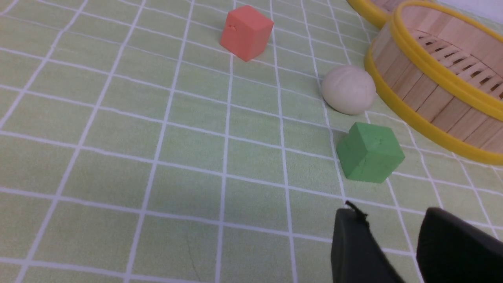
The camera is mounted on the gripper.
1. Set the gripper width for the green cube at pixel (371,155): how wide is it? In inches, please. Leave out the unit.
2.2
2. Which is nearest the camera out of the basket at pixel (434,89) and the green cube at pixel (371,155)?
green cube
